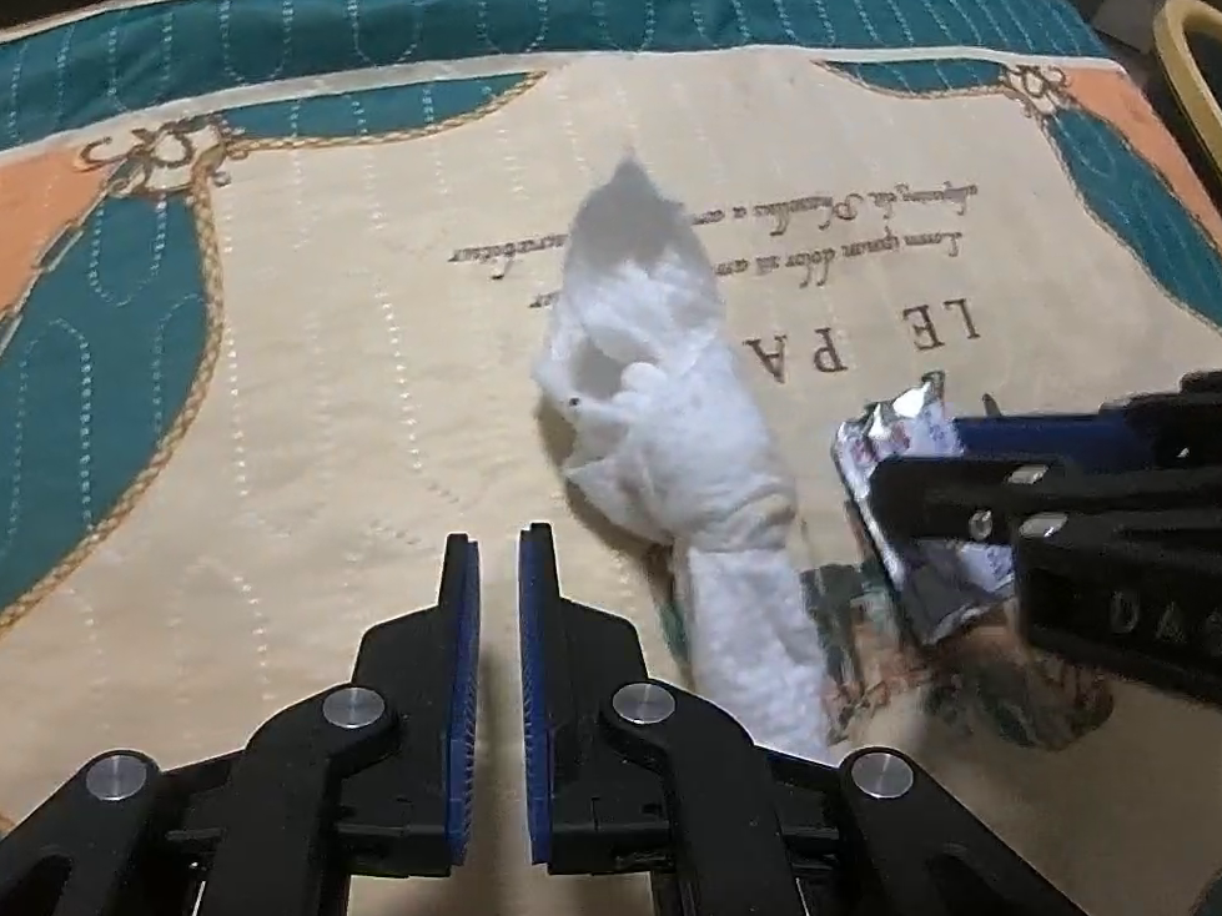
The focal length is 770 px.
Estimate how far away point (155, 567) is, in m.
0.15
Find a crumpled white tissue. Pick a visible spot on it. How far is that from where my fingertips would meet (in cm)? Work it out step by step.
Where the fingertips would meet: at (503, 568), depth ≈ 13.1 cm
Crumpled white tissue: at (668, 406), depth ≈ 14.7 cm
Ahead = object depth − fingertip depth = 14.7 − 13.1 = 1.6 cm
Right of the fingertips ≈ 3.2 cm
Down from the fingertips ≈ -2.7 cm
Total distance = √(ahead² + right² + down²) = √(1.6² + 3.2² + (-2.7)²) = 4.5 cm
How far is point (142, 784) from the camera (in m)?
0.06
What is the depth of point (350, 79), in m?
0.21
